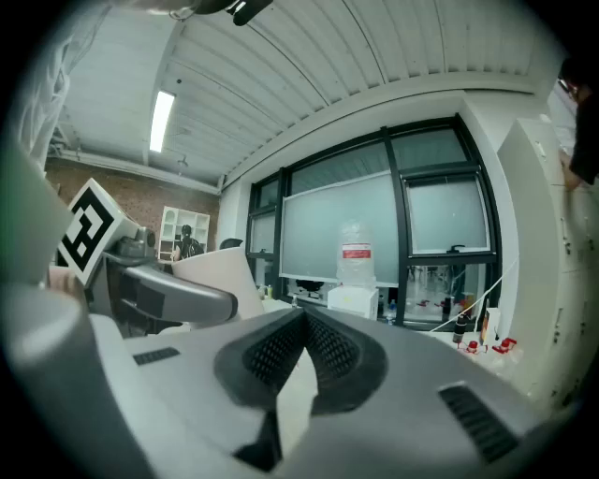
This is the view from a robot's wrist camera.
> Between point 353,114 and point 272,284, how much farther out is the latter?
0.82 m
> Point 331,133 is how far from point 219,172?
2.57 m
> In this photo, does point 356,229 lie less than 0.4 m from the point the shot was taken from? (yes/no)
No
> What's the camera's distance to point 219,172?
2.75 m
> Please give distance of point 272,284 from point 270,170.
1.95 m
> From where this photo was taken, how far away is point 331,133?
1.49 m
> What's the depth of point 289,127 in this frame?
1.73 m
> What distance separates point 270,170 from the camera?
2.37 m
